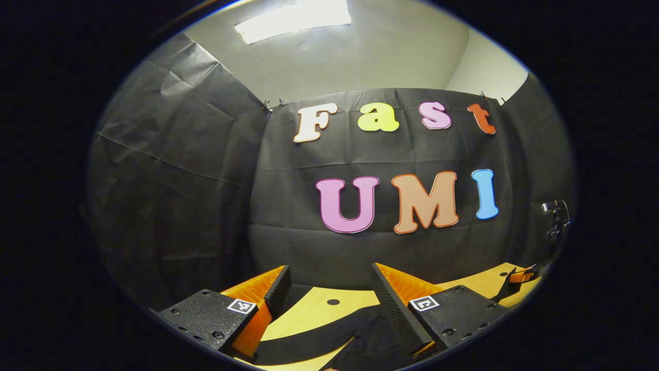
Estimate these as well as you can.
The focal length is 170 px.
Please tell me the depth of the surface at x=259, y=132 as seen from the camera.
A. 0.539 metres B. 1.014 metres C. 0.152 metres D. 0.286 metres
Answer:
B
What's the distance from my viewpoint to the surface at x=323, y=238?
A. 1.281 metres B. 0.731 metres
Answer:
B
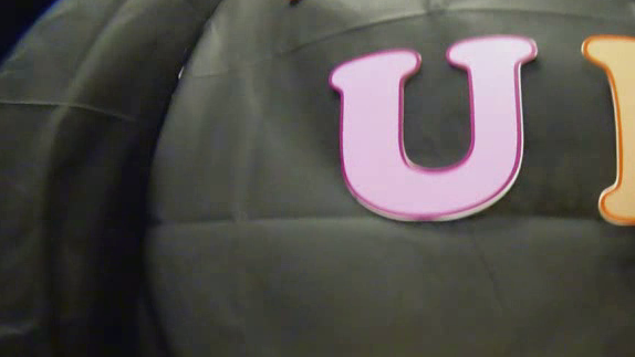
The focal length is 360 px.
Please tell me the depth of the surface at x=620, y=97 as seen from the camera.
A. 0.597 metres B. 0.305 metres
Answer:
B
What's the distance from my viewpoint to the surface at x=409, y=9?
A. 0.242 metres B. 0.528 metres
Answer:
B
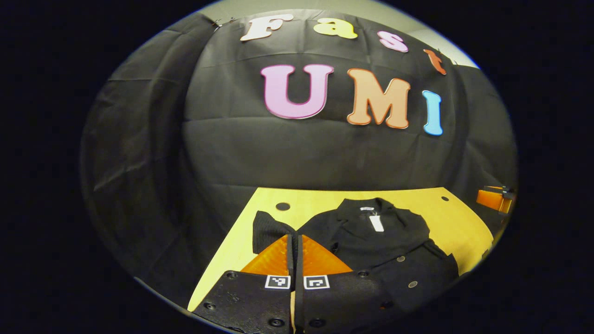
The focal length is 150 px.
Please tell me the depth of the surface at x=194, y=121 as seen from the camera.
A. 0.583 metres B. 0.334 metres C. 0.191 metres
Answer:
A
What's the distance from my viewpoint to the surface at x=372, y=240?
A. 0.538 metres B. 0.296 metres
Answer:
B
